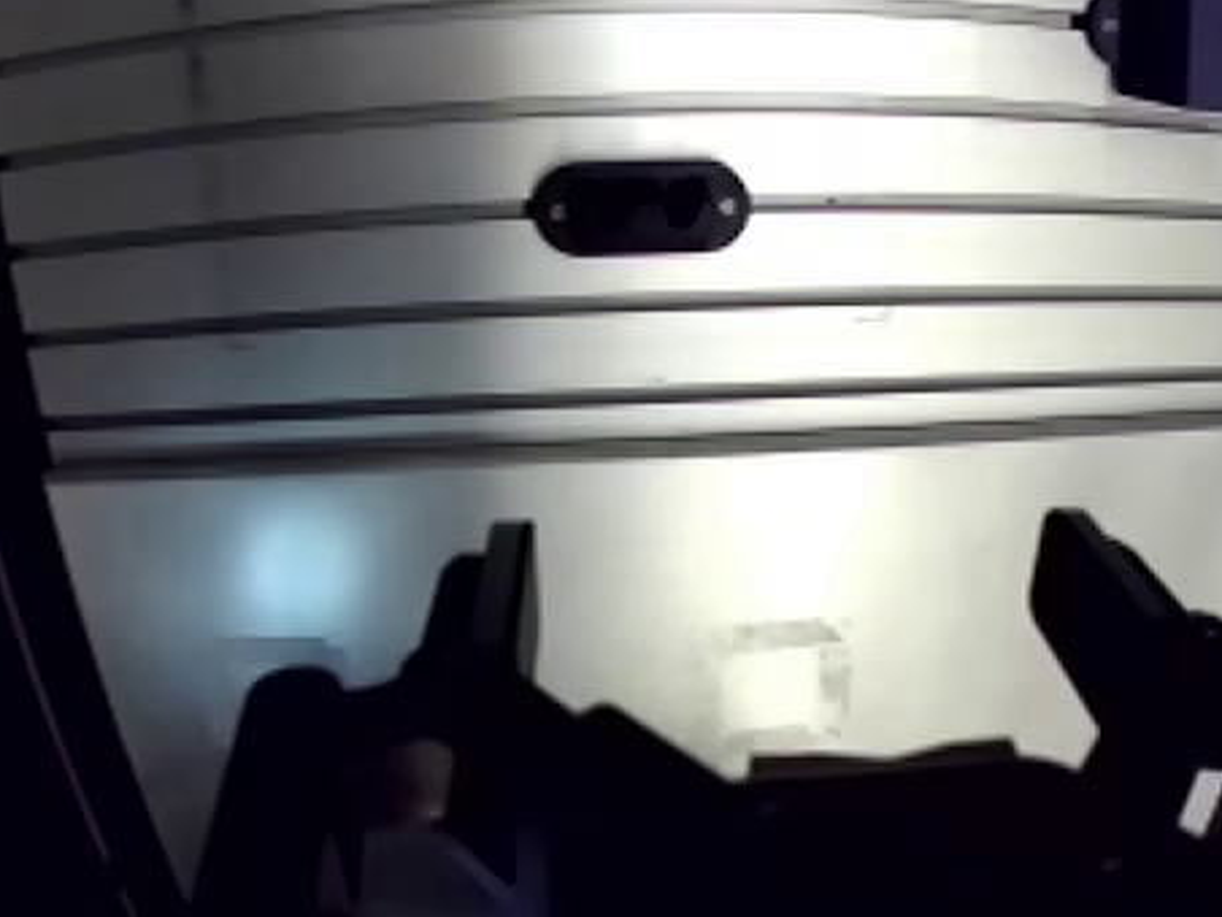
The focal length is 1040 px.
Input: I'm curious how wide the black oval holder is.
Output: About 1.8 in
Input: Please tell me how long the black oval holder is.
Output: About 4.3 in
Input: What depth does the camera see the black oval holder at?
Output: About 18.9 in
Input: The black oval holder @ column 644, row 209 from the blue block @ column 1212, row 31, distance?
Output: About 11.5 in
